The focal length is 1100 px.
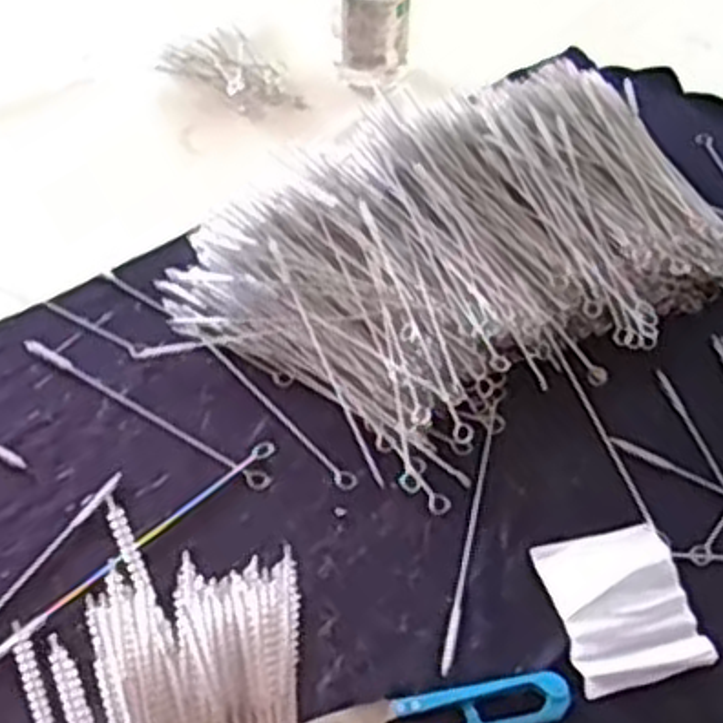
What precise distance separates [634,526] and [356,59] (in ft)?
1.287

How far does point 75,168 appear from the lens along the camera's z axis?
743 mm

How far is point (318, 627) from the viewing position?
20.89 inches

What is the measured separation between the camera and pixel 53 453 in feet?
1.937

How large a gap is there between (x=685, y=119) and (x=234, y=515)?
1.430ft

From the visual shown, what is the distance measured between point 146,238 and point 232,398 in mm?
132

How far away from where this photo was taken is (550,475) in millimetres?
580

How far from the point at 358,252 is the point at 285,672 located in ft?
1.095

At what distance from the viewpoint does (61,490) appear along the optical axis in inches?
22.71

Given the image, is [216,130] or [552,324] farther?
[216,130]

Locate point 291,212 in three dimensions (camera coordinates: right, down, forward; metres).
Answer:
(-0.042, -0.089, 0.659)

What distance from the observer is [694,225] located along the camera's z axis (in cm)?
63.6

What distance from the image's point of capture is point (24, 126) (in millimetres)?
765

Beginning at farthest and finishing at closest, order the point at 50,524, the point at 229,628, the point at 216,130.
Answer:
the point at 216,130, the point at 50,524, the point at 229,628

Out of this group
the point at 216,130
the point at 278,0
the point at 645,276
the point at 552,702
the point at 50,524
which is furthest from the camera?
the point at 278,0

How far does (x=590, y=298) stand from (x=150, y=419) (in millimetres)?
250

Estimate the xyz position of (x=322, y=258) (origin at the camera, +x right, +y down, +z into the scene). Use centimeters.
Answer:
(-2.3, -6.0, 64.0)

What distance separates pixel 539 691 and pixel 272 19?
1.813ft

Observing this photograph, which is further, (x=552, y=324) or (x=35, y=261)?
(x=35, y=261)

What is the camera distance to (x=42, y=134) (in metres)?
0.761

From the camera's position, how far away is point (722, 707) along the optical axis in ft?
1.647

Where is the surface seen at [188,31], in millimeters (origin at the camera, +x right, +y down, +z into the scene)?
(-132, -252, 834)

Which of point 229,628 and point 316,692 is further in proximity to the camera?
point 316,692
